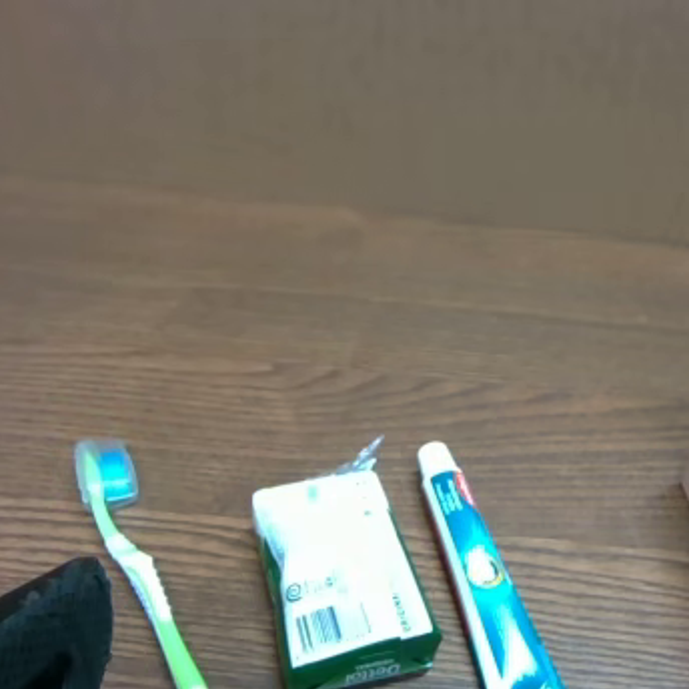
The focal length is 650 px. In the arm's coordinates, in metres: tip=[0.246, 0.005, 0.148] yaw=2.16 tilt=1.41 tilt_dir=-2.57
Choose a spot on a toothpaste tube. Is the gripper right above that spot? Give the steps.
Toothpaste tube: pixel (515, 643)
Spot straight below the gripper: below the image
Gap right in the image ≈ 0.048 m
Gap up in the image ≈ 0.083 m
Image right, in the arm's axes = (cos(yaw), sin(yaw)) = (cos(2.16), sin(2.16)) = (-0.556, 0.831)
Image up, in the arm's axes = (-sin(yaw), cos(yaw)) = (-0.831, -0.556)
Move = gap right × image right + gap up × image up = 0.048 × (-0.556, 0.831) + 0.083 × (-0.831, -0.556) = (-0.096, -0.006) m
Target = tip + move = (0.246, 0.005) + (-0.096, -0.006) = (0.150, -0.001) m
Length of the move = √((-0.096)² + (-0.006)²) = 0.096 m
Lined up (within 0.02 m)? 0.096 ≥ 0.02, so no
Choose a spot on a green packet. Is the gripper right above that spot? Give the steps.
Green packet: pixel (359, 633)
Spot straight below the gripper: below the image
Gap right in the image ≈ -0.011 m
Gap up in the image ≈ 0.074 m
Image right, in the arm's axes = (cos(yaw), sin(yaw)) = (cos(2.16), sin(2.16)) = (-0.556, 0.831)
Image up, in the arm's axes = (-sin(yaw), cos(yaw)) = (-0.831, -0.556)
Move = gap right × image right + gap up × image up = -0.011 × (-0.556, 0.831) + 0.074 × (-0.831, -0.556) = (-0.055, -0.050) m
Target = tip + move = (0.246, 0.005) + (-0.055, -0.050) = (0.191, -0.045) m
Length of the move = √((-0.055)² + (-0.050)²) = 0.074 m
Lined up (within 0.02 m)? 0.074 ≥ 0.02, so no
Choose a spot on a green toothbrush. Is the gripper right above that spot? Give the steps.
Green toothbrush: pixel (105, 469)
Spot straight below the gripper: below the image
Gap right in the image ≈ -0.137 m
Gap up in the image ≈ 0.158 m
Image right, in the arm's axes = (cos(yaw), sin(yaw)) = (cos(2.16), sin(2.16)) = (-0.556, 0.831)
Image up, in the arm's axes = (-sin(yaw), cos(yaw)) = (-0.831, -0.556)
Move = gap right × image right + gap up × image up = -0.137 × (-0.556, 0.831) + 0.158 × (-0.831, -0.556) = (-0.055, -0.202) m
Target = tip + move = (0.246, 0.005) + (-0.055, -0.202) = (0.191, -0.197) m
Length of the move = √((-0.055)² + (-0.202)²) = 0.209 m
Lined up (within 0.02 m)? 0.209 ≥ 0.02, so no
